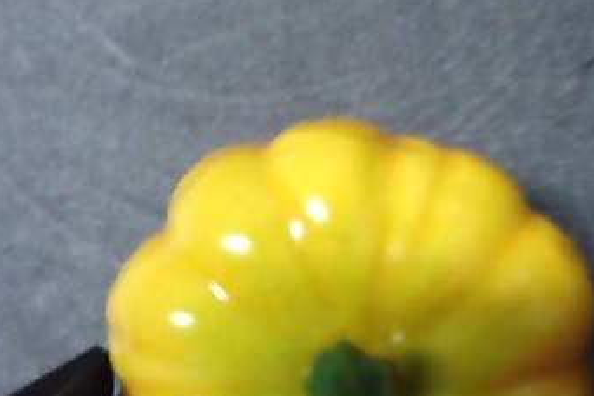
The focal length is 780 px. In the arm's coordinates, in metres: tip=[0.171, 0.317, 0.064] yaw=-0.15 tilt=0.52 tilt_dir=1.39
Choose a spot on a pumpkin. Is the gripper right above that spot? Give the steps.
Pumpkin: pixel (355, 369)
Spot straight below the gripper: (371, 371)
Error right in the picture ~ -0.003 m
Error up in the picture ~ 0.004 m
Picture right, in the arm's axes = (cos(yaw), sin(yaw)) = (cos(-0.15), sin(-0.15)) = (0.989, -0.149)
Picture up, in the arm's axes = (-sin(yaw), cos(yaw)) = (0.149, 0.989)
Move = error right * picture right + error up * picture up = -0.003 * (0.989, -0.149) + 0.004 * (0.149, 0.989) = (-0.002, 0.004) m
Goal = tip + move = (0.171, 0.317) + (-0.002, 0.004) = (0.169, 0.321) m
Length of the move = sqrt((-0.002)**2 + 0.004**2) = 0.004 m
Lined up (within 0.02 m)? 0.004 < 0.02, so yes
